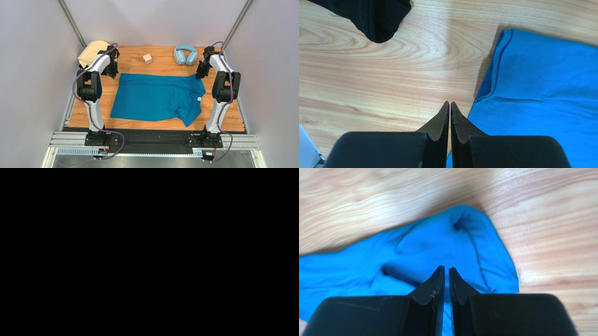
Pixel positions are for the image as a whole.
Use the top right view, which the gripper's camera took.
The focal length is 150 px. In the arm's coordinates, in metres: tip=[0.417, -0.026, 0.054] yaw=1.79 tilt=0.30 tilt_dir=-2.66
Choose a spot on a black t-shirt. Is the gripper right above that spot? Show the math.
Black t-shirt: pixel (374, 15)
Where the gripper would land: (452, 81)
Offset right in the picture ≈ -0.063 m
Offset up in the picture ≈ 0.077 m
Picture right, in the arm's axes = (cos(yaw), sin(yaw)) = (cos(1.79), sin(1.79)) = (-0.217, 0.976)
Picture up, in the arm's axes = (-sin(yaw), cos(yaw)) = (-0.976, -0.217)
Move = offset right × picture right + offset up × picture up = -0.063 × (-0.217, 0.976) + 0.077 × (-0.976, -0.217) = (-0.061, -0.078) m
Goal = tip + move = (0.417, -0.026) + (-0.061, -0.078) = (0.356, -0.104) m
Distance to move = √((-0.061)² + (-0.078)²) = 0.099 m
Lined up (within 0.02 m)? 0.099 ≥ 0.02, so no
